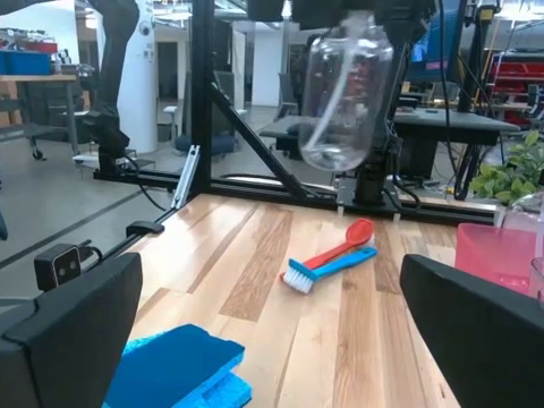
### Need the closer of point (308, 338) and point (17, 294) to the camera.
point (308, 338)

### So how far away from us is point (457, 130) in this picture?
approx. 1.21 metres

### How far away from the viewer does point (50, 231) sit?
approx. 2.05 metres

